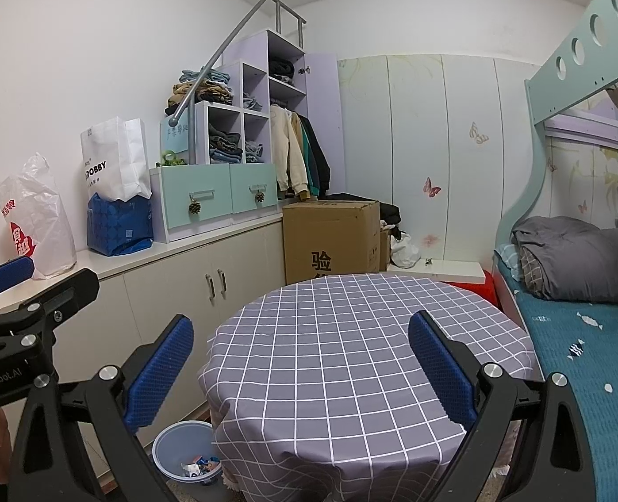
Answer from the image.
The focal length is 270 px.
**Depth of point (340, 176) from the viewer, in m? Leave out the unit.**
1.884

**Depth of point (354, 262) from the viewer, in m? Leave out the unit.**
1.303

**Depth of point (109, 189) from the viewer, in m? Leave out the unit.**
0.742

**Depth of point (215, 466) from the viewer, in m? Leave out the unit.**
0.691

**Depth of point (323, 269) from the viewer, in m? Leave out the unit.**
1.379

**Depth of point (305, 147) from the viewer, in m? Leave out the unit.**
1.570

